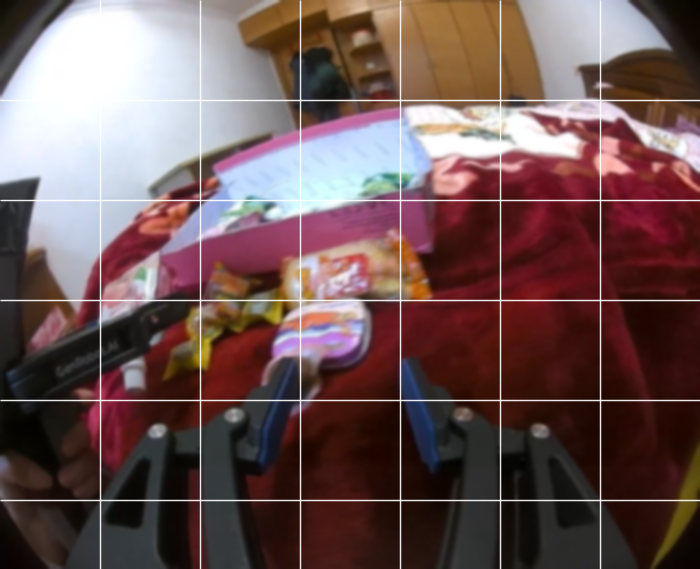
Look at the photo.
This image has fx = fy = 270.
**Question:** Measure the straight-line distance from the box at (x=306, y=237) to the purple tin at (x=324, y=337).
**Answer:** 77 millimetres

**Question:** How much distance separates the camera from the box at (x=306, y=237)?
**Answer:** 189 millimetres

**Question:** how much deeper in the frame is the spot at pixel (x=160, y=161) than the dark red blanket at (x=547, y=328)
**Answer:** 1189 millimetres

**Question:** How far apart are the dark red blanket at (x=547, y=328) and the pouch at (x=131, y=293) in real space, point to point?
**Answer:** 244 millimetres

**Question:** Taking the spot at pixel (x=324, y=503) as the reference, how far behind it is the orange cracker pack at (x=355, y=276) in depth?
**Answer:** 86 millimetres

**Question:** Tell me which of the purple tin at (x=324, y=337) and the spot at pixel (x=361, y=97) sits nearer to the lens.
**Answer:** the purple tin at (x=324, y=337)

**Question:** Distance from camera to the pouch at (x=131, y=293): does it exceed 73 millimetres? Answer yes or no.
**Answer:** yes

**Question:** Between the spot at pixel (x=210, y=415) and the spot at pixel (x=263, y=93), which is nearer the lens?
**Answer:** the spot at pixel (x=210, y=415)

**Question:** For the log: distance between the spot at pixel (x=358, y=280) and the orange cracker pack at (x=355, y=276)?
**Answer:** 4 millimetres

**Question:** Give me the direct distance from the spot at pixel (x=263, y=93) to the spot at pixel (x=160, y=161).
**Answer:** 1767 millimetres

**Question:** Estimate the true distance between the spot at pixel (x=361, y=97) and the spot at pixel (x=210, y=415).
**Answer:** 3437 millimetres

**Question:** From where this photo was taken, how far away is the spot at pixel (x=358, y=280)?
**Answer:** 171 millimetres

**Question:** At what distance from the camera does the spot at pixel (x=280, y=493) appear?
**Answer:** 93 millimetres

